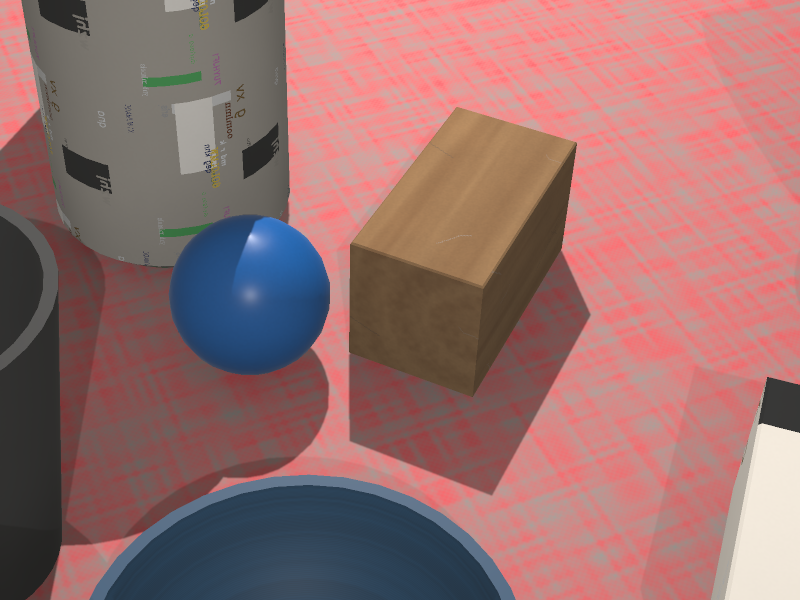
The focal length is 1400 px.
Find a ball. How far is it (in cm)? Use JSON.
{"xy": [249, 294], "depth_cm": 35.2}
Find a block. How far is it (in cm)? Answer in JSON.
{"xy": [459, 249], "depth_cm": 36.0}
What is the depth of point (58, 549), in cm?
33.4
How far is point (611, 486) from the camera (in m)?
0.36
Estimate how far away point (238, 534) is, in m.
0.32
